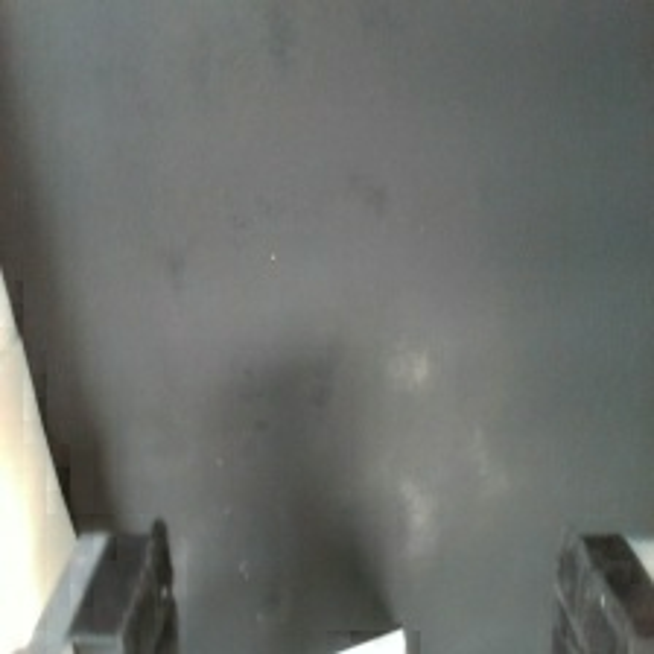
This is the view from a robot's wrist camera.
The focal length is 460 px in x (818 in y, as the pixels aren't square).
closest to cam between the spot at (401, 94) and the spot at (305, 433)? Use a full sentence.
Between the spot at (305, 433) and the spot at (401, 94), the nearer to the camera turns out to be the spot at (401, 94).
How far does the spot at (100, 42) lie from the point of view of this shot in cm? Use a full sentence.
The distance from the camera to the spot at (100, 42) is 13.2 cm.
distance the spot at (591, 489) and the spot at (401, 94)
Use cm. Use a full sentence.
The straight-line distance between the spot at (591, 489) and the spot at (401, 94) is 12.3 cm.
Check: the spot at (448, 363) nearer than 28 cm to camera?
Yes.
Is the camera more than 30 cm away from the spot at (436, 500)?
No.
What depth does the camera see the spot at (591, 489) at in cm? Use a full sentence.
Measured from the camera, the spot at (591, 489) is 18.8 cm away.
